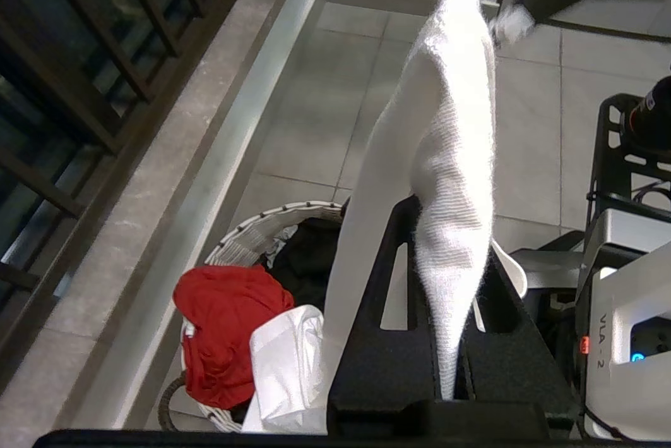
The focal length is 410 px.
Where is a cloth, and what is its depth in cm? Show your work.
Pixel: (230, 298)
Edges: (189, 394), (247, 268)
Size in pixels = √((247 - 189)² + (394 - 268)²) = 139 px
Physical size ≈ 19.2 cm
Distance = focal length × physical size / size in pixels = 410 × 19.2 / 139 = 56.6 cm
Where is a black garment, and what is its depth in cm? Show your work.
Pixel: (302, 263)
Edges: (294, 299), (311, 218)
Size in pixels = √((311 - 294)² + (299 - 218)²) = 83 px
Physical size ≈ 13.5 cm
Distance = focal length × physical size / size in pixels = 410 × 13.5 / 83 = 66.7 cm
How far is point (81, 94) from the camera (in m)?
0.67
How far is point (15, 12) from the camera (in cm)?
56.1
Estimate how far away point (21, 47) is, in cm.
56.4
